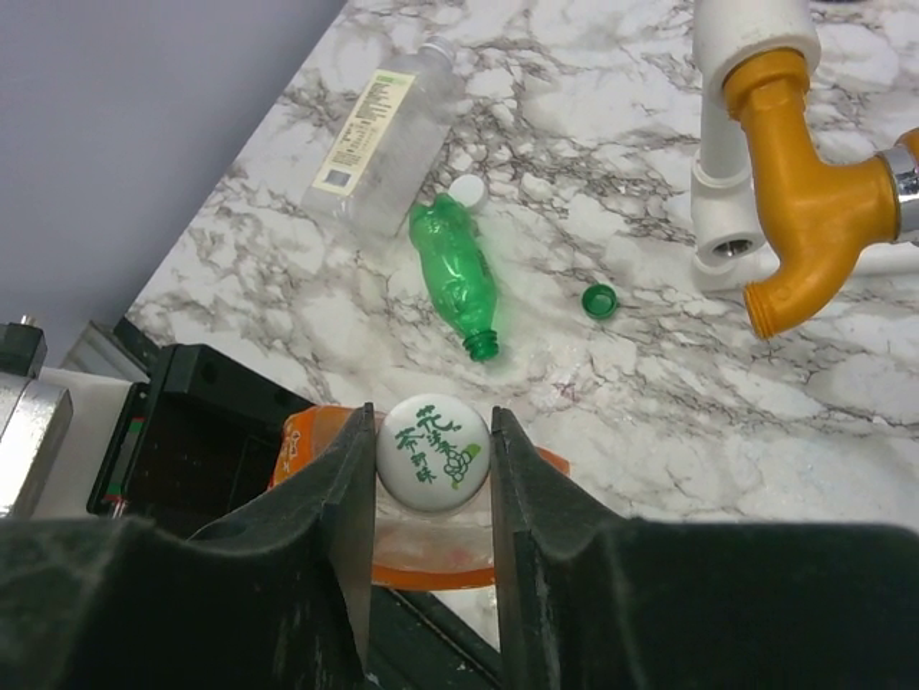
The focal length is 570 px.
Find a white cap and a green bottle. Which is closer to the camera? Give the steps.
White cap: at (432, 439), depth ≈ 13.7 cm
Green bottle: at (441, 229), depth ≈ 51.2 cm
Compare the depths: 13.7 < 51.2
Answer: white cap
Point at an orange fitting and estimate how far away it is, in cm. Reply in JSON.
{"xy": [822, 212], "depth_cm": 17.7}
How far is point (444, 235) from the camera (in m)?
0.510
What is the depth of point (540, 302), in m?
0.524
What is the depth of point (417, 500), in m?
0.136
